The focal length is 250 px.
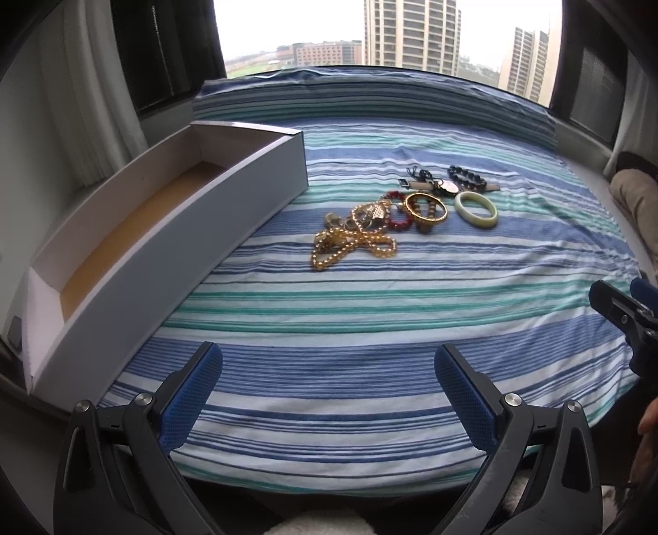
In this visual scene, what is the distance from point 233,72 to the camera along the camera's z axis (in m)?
0.611

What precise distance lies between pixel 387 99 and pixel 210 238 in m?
0.595

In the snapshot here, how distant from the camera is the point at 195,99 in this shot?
0.547 m

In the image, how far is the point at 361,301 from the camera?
26.3 cm

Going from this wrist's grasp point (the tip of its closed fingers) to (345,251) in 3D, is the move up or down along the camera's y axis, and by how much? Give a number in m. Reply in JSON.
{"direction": "up", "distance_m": 0.060}

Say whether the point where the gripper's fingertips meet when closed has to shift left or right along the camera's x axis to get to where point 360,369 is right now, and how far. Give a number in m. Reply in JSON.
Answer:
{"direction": "right", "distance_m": 0.032}

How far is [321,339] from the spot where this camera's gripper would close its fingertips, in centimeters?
11.4

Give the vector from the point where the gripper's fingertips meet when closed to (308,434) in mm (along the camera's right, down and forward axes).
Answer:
(-15, 104, 55)

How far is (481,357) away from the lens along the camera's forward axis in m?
0.213

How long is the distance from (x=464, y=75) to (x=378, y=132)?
0.495m

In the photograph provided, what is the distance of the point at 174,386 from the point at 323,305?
198mm

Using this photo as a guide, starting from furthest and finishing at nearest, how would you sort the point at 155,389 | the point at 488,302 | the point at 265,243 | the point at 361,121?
the point at 361,121 → the point at 265,243 → the point at 488,302 → the point at 155,389

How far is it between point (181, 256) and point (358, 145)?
407mm

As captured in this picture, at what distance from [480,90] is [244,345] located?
86.6 centimetres

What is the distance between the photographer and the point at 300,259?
30.2 cm

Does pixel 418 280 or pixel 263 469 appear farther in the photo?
pixel 418 280

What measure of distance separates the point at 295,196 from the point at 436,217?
0.210 meters

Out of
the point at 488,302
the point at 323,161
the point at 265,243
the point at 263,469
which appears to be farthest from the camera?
the point at 323,161

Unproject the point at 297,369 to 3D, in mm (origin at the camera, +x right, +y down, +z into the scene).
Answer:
(-27, 90, 223)

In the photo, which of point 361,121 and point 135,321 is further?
point 361,121

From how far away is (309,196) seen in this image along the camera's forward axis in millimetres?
376

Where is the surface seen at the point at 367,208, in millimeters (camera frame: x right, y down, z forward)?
(56, -88, 339)

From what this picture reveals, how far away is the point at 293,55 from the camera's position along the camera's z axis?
58.7 centimetres

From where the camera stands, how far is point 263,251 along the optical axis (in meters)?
0.310

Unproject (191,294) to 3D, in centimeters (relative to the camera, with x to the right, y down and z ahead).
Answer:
(-16.3, 2.7, 27.8)

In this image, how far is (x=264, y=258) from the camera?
302mm

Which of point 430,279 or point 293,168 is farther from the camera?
point 293,168
